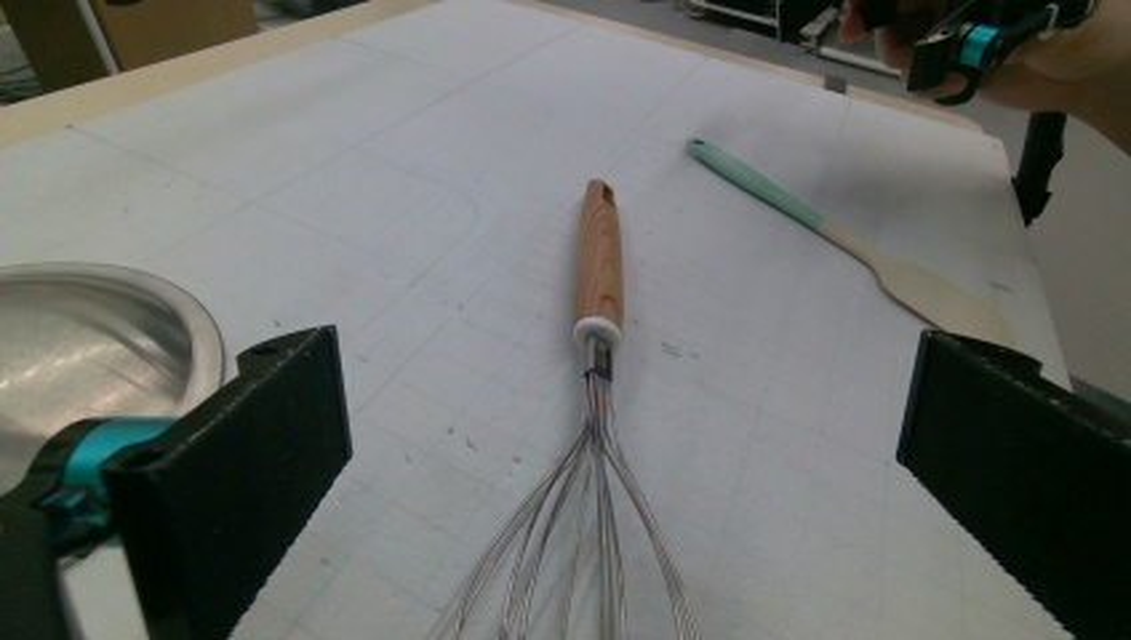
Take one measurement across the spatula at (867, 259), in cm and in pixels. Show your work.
Physical span: about 19.6 cm
Edge pixels: (697, 159), (1012, 344)
Span in pixels = sqrt((1012 - 697)^2 + (344 - 159)^2) = 365 px
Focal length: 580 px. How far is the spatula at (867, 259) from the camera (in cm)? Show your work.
Depth = focal length * physical span / span in pixels = 580 * 19.6 / 365 = 31.1 cm
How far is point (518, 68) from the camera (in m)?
0.448
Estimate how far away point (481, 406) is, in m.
0.208
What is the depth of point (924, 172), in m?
0.398
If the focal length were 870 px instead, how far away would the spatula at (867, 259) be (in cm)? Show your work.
Depth = focal length * physical span / span in pixels = 870 * 19.6 / 365 = 46.7 cm
